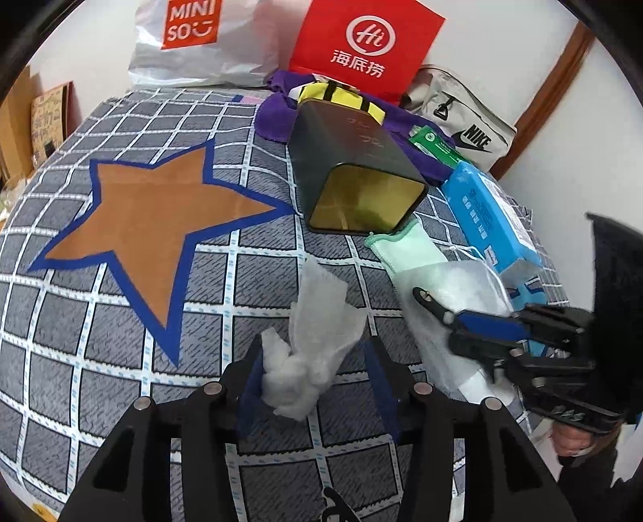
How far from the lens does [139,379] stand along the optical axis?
90 mm

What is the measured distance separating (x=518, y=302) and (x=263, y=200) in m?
0.313

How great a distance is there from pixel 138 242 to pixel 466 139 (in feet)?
1.994

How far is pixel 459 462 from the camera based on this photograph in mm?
113

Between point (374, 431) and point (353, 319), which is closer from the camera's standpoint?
point (374, 431)

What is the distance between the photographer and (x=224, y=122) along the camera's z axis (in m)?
0.221

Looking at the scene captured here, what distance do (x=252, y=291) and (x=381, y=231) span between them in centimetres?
11.4

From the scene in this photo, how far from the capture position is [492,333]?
143mm

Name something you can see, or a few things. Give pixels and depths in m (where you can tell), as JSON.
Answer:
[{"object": "Miniso bag", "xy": [193, 40]}, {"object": "glove", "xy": [406, 249], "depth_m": 0.192}, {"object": "purple towel", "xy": [277, 117], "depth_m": 0.204}, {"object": "dark square tin", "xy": [354, 169], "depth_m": 0.133}, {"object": "Nike bag", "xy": [466, 121], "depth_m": 0.381}, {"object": "yellow pouch", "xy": [342, 96], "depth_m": 0.241}]

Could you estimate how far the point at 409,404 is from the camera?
7.2 centimetres

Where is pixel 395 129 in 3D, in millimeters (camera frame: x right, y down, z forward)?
(141, -269, 371)

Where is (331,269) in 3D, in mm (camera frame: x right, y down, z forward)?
(9, -6, 162)

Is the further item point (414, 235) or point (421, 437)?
point (414, 235)

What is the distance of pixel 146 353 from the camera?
98mm

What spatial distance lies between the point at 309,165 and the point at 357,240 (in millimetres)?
68

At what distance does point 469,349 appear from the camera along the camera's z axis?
134 mm

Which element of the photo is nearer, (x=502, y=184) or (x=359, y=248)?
(x=359, y=248)

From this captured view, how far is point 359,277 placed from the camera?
0.166 metres
